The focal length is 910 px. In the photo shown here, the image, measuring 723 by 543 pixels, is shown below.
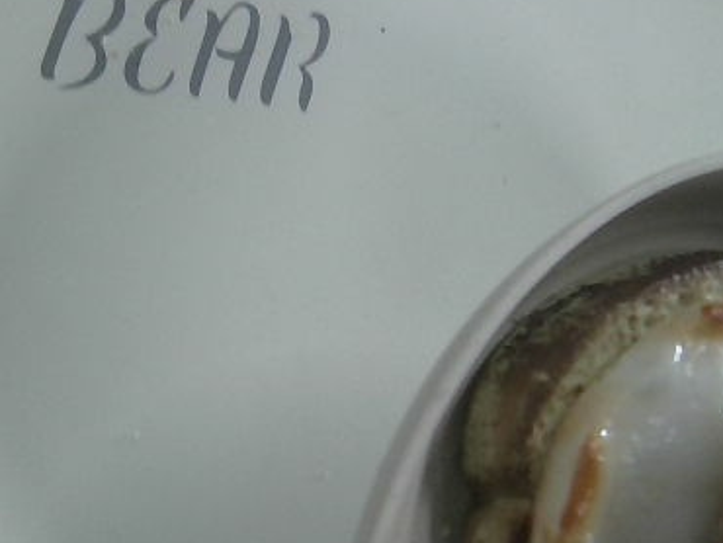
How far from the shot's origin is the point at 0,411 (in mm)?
218

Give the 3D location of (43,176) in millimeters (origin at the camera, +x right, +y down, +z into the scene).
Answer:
(-83, -25, 229)

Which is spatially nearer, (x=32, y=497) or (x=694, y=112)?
(x=32, y=497)

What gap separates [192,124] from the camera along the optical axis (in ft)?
0.82

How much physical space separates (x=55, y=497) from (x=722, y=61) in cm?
27.4

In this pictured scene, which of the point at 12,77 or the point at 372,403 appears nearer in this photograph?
the point at 12,77

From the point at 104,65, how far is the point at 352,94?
0.07 meters

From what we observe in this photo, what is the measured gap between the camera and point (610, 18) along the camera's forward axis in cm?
32.2

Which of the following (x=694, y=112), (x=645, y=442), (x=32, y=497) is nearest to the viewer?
(x=645, y=442)

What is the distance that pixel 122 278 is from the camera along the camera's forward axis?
0.24 m

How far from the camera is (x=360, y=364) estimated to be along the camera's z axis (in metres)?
0.27

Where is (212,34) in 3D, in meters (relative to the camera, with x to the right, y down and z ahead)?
(-0.043, -0.068, 0.255)

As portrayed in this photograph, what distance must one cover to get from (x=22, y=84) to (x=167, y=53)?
41 mm

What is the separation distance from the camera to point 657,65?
0.33 meters

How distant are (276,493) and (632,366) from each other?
0.12m

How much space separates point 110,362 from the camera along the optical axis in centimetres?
23.2

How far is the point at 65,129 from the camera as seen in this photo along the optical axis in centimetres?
23.3

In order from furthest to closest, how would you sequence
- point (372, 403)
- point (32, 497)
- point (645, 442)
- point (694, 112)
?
point (694, 112)
point (372, 403)
point (32, 497)
point (645, 442)

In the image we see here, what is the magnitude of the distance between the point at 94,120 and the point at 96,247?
1.36 inches

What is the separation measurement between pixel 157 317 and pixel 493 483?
106mm

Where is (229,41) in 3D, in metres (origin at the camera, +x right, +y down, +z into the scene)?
(-0.038, -0.066, 0.257)

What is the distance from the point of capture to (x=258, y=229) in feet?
0.84

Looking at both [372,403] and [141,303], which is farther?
[372,403]
